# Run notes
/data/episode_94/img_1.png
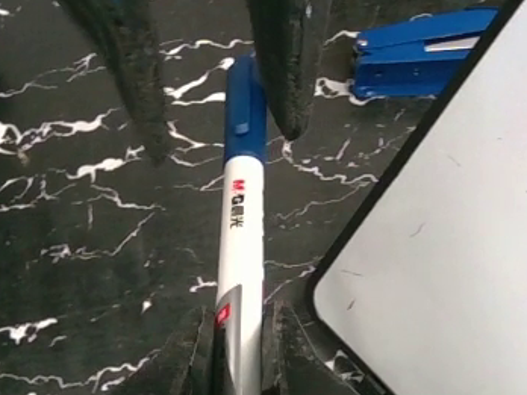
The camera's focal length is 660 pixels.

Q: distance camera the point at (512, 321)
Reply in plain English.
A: Seen from the camera, the point at (512, 321) lies at a depth of 28 centimetres.
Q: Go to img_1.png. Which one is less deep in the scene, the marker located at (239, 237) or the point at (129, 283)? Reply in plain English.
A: Looking at the marker located at (239, 237) and the point at (129, 283), the camera sits closer to the marker located at (239, 237).
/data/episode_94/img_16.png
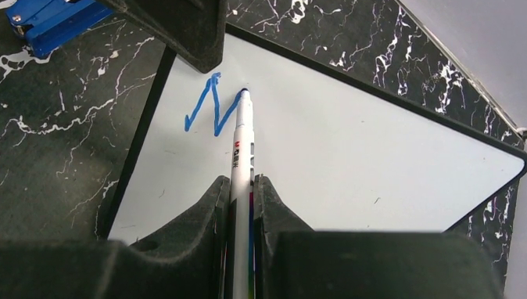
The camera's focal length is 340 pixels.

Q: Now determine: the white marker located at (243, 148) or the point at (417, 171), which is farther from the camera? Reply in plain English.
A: Of the white marker located at (243, 148) and the point at (417, 171), the one sitting further away is the point at (417, 171).
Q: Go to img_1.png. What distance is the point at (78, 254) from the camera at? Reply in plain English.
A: The camera is separated from the point at (78, 254) by 39 centimetres.
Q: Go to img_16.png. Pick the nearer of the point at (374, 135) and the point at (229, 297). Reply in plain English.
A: Of the point at (374, 135) and the point at (229, 297), the shallower in depth is the point at (229, 297).
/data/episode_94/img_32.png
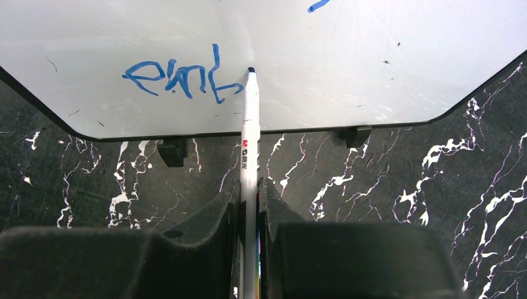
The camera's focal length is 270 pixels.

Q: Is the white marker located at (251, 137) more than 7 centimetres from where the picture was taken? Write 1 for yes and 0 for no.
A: 1
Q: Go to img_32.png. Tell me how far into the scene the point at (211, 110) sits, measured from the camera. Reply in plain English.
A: In camera coordinates, the point at (211, 110) has a depth of 18 centimetres.
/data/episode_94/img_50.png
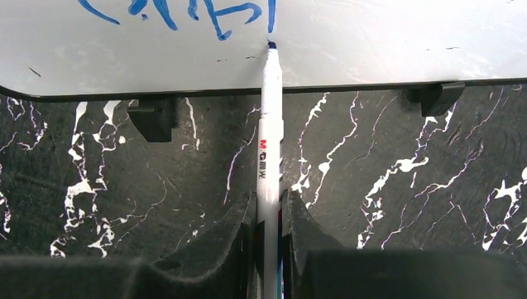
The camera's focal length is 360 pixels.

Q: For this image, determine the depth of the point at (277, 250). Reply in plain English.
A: The depth of the point at (277, 250) is 13 centimetres.
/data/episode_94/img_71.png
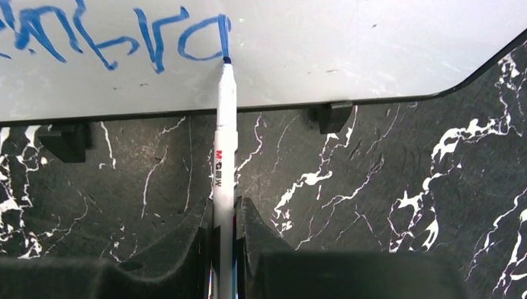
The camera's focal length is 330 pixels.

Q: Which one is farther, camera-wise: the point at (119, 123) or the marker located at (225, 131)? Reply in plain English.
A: Comparing how far the point at (119, 123) and the marker located at (225, 131) are from the camera, the farther is the point at (119, 123).
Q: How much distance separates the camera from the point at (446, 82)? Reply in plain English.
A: The depth of the point at (446, 82) is 19 centimetres.
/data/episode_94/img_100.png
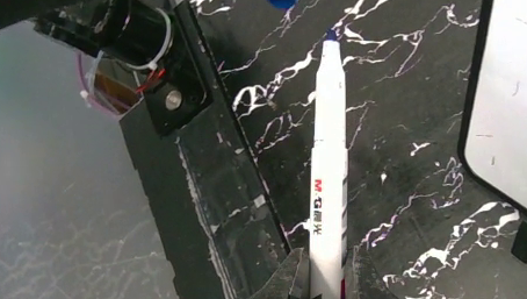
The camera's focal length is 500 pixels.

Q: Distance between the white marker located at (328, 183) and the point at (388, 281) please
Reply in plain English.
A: The 3D distance between the white marker located at (328, 183) and the point at (388, 281) comes to 25 centimetres.
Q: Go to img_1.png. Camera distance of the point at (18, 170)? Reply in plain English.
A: The estimated depth of the point at (18, 170) from the camera is 42 centimetres.
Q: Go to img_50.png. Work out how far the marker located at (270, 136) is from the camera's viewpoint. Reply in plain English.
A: The z-distance from the camera to the marker located at (270, 136) is 14 centimetres.
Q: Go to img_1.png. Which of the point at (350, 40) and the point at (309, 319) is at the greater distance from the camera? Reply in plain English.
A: Comparing the point at (350, 40) with the point at (309, 319), the object at greater depth is the point at (350, 40).
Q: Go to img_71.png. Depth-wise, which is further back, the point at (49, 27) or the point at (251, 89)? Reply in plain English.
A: Of the point at (49, 27) and the point at (251, 89), the camera is farther from the point at (251, 89).
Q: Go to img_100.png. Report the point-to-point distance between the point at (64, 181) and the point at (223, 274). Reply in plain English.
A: The 3D distance between the point at (64, 181) and the point at (223, 274) comes to 25 centimetres.
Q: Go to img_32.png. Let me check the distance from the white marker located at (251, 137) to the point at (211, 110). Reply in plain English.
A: The distance from the white marker located at (251, 137) to the point at (211, 110) is 6 centimetres.
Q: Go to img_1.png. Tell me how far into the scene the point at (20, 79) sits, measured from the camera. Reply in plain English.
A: Judging by eye, the point at (20, 79) is 45 centimetres from the camera.
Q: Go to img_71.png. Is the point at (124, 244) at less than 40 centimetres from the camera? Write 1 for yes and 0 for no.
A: 1
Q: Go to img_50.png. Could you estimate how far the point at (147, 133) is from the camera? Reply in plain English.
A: The distance between the lens and the point at (147, 133) is 19 centimetres.
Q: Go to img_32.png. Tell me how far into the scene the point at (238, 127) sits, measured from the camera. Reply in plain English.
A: The depth of the point at (238, 127) is 21 centimetres.
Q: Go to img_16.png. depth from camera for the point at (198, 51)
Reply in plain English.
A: Looking through the camera, the point at (198, 51) is about 16 centimetres away.
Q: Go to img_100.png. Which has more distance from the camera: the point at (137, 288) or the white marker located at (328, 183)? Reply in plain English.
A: From the camera's viewpoint, the farther of the white marker located at (328, 183) and the point at (137, 288) is the point at (137, 288).
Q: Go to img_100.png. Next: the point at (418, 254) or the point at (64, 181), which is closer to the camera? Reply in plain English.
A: Out of the point at (418, 254) and the point at (64, 181), closest to the camera is the point at (418, 254).
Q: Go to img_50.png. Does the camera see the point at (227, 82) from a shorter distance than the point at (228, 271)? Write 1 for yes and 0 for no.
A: 0
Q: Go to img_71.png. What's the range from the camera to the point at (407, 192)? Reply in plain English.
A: In camera coordinates, the point at (407, 192) has a depth of 26 centimetres.
